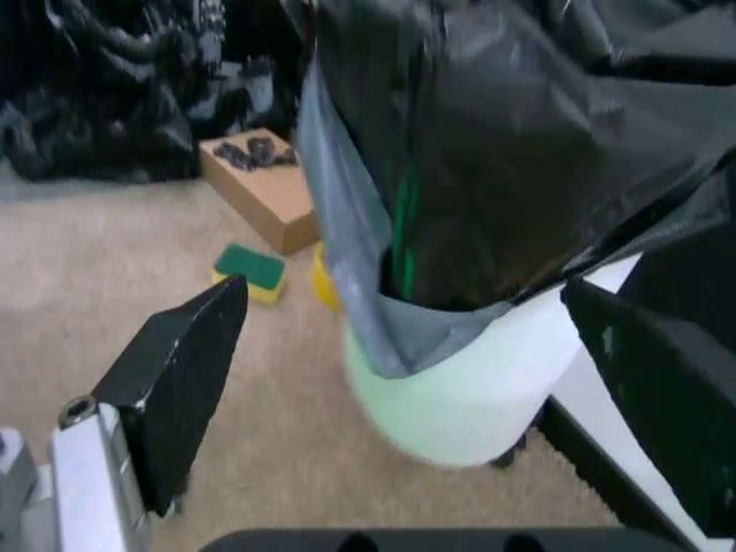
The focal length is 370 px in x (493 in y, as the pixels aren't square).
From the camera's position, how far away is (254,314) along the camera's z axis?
61.1 cm

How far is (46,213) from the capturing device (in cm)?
65.5

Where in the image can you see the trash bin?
(483,392)

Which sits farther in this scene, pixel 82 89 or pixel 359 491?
pixel 82 89

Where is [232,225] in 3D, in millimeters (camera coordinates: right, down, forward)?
(-264, -79, 754)

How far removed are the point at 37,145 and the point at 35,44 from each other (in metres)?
0.206

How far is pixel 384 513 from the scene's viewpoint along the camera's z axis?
1.497 ft

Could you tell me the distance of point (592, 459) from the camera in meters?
0.533

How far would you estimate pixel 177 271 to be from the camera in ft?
2.084

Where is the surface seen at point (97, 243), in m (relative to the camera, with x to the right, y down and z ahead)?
(-0.456, -0.045, 0.635)

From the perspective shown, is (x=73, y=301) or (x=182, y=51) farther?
(x=182, y=51)

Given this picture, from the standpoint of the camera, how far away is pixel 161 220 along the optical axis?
713 millimetres

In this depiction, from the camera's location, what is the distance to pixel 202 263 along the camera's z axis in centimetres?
66.4

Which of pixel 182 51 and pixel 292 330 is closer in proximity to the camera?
pixel 292 330

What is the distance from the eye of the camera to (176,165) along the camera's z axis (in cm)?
79.4

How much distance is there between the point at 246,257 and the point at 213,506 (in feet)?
1.098

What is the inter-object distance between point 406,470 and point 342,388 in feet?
0.426

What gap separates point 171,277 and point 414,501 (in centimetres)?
46.6
